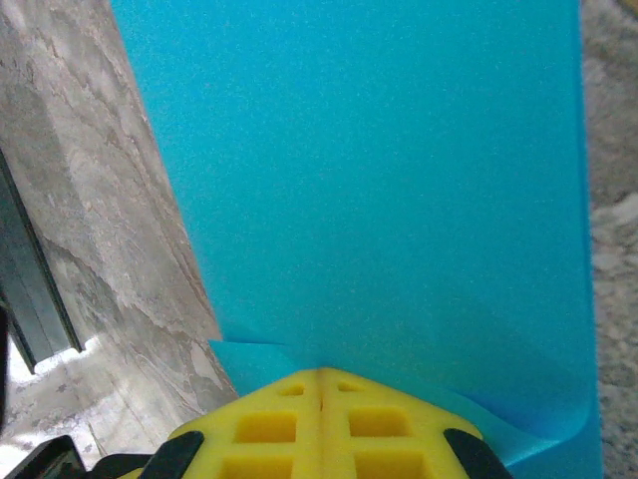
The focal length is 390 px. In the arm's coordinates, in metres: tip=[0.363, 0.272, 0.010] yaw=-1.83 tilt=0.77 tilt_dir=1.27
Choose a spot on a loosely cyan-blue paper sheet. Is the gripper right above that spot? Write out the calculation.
Loosely cyan-blue paper sheet: pixel (373, 157)
Going straight down, the gripper lands at: (325, 386)
Offset right in the picture ≈ 0.013 m
Offset up in the picture ≈ 0.057 m
Picture right, in the arm's axes = (cos(yaw), sin(yaw)) = (cos(-1.83), sin(-1.83)) = (-0.256, -0.967)
Picture up, in the arm's axes = (-sin(yaw), cos(yaw)) = (0.967, -0.256)
Move = offset right × picture right + offset up × picture up = 0.013 × (-0.256, -0.967) + 0.057 × (0.967, -0.256) = (0.052, -0.027) m
Target = tip + move = (0.363, 0.272) + (0.052, -0.027) = (0.415, 0.245) m
Length of the move = √(0.052² + (-0.027)²) = 0.059 m
Lined up (within 0.02 m)? 0.059 ≥ 0.02, so no
